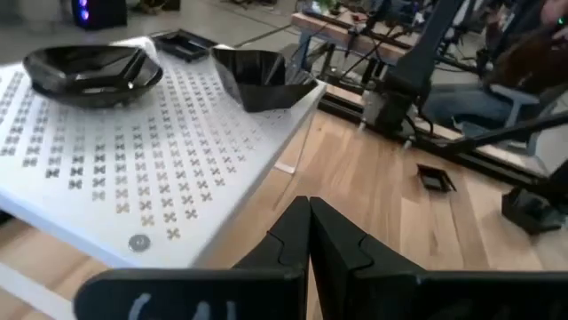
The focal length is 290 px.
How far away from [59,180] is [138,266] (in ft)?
0.243

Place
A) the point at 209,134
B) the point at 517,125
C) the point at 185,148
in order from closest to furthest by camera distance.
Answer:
the point at 185,148, the point at 209,134, the point at 517,125

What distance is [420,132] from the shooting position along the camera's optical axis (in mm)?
661

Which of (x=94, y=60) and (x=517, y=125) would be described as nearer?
(x=94, y=60)

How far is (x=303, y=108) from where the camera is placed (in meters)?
0.304

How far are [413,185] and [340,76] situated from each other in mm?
2414

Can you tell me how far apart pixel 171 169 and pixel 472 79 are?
204.4cm

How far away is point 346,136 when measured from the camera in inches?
24.06

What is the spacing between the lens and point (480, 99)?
1.761 m

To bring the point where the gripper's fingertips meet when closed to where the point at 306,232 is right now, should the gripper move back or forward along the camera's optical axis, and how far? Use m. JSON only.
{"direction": "back", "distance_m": 0.035}

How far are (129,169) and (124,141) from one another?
0.099 feet

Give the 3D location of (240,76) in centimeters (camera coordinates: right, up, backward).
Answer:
(-4.9, 9.1, -30.7)

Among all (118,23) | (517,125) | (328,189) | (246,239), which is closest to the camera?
(246,239)

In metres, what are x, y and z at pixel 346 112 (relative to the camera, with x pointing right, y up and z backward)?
(0.141, 0.117, -0.669)

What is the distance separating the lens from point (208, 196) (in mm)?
175

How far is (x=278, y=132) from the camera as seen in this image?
0.839 ft

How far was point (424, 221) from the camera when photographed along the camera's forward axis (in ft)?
1.481

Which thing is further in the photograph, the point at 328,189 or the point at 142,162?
the point at 328,189

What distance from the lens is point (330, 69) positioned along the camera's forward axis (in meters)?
2.735

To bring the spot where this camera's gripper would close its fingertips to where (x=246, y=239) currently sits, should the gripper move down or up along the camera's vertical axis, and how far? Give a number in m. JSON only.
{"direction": "down", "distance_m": 0.073}

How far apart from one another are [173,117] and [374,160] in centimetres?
42.4

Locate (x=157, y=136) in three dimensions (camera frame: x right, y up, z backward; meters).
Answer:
(-0.095, 0.019, -0.211)

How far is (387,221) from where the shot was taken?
1.410 ft

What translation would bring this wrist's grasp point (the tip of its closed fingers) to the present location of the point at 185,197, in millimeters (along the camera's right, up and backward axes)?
(-70, -2, -61)

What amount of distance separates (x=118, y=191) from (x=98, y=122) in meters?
0.075

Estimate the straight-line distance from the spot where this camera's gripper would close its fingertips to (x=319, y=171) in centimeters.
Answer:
38.1

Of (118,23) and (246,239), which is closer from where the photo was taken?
(246,239)
